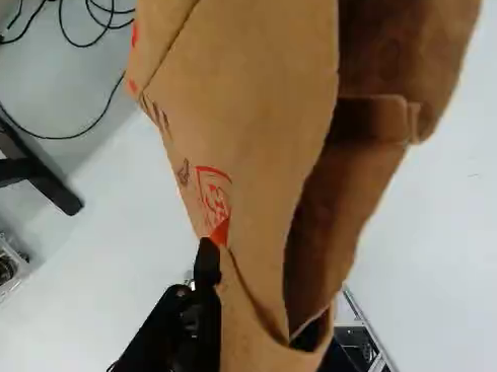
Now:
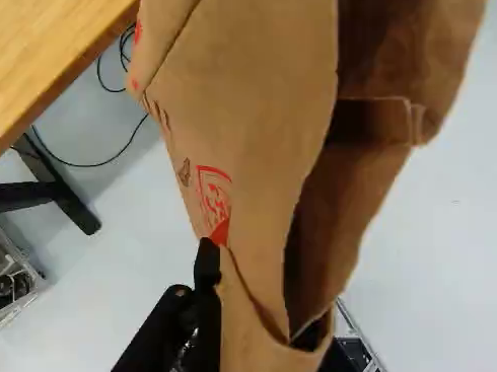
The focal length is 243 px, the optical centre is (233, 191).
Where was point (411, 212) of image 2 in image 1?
[425, 186]
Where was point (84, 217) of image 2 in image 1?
[64, 196]
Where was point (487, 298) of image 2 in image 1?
[495, 274]
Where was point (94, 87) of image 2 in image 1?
[57, 40]
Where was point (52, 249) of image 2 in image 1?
[33, 231]
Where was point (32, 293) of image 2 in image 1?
[17, 277]
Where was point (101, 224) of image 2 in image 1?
[84, 203]
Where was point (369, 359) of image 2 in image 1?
[376, 352]
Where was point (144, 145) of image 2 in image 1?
[122, 113]
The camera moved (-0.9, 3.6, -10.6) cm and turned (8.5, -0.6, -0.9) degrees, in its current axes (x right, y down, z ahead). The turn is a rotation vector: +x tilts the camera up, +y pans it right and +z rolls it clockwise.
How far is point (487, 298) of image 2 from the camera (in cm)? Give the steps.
Same point in image 1: (495, 274)
Lens distortion: too large to triangulate
Depth ≈ 92.2 cm
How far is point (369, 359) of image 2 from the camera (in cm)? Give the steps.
Same point in image 1: (376, 352)
Lens distortion: small
Without the rotation = (376, 352) rotated by (-8.5, 0.6, 0.9) degrees = (394, 414)
Disparity in y = 414 - 359 = 55 px
Pixels from centre = 414 - 191 = 223 px
Depth = (focal length · move down - pixels from centre · move ahead) / disparity = (243 · 3.6 - 223 · (-10.6)) / 55 = (874.8 - (-2363.8)) / 55 = 3238.6 / 55 = 58.9 cm
